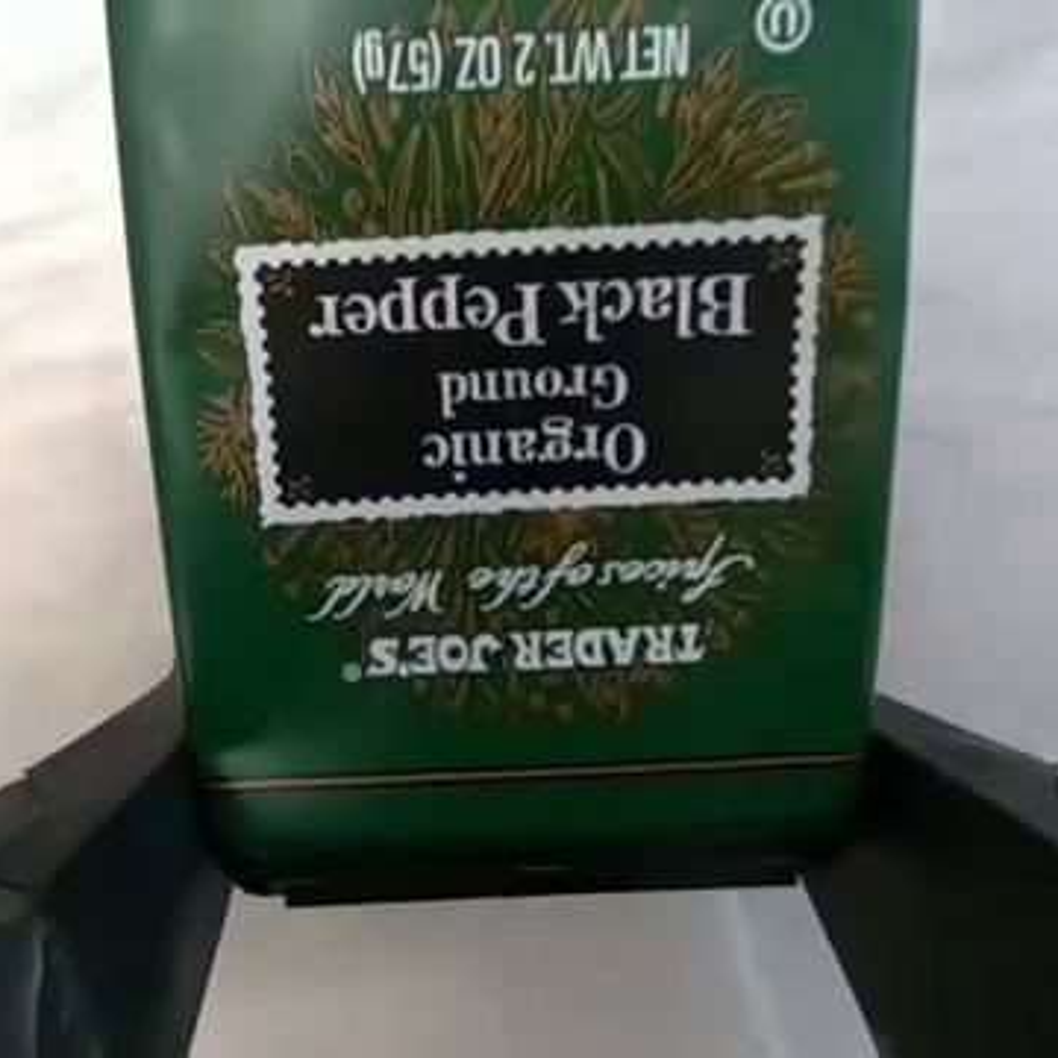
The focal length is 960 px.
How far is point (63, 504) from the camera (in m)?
0.127
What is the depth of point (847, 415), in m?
0.075
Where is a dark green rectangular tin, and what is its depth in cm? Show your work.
Pixel: (521, 218)
Edge pixels: (154, 443), (891, 443)
Span in the image = 891 - 154 = 737 px
Actual span ~ 5.9 cm
Distance from the camera = focal length * actual span / span in the image = 960 * 5.9 / 737 = 7.7 cm
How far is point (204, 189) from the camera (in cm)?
7.2
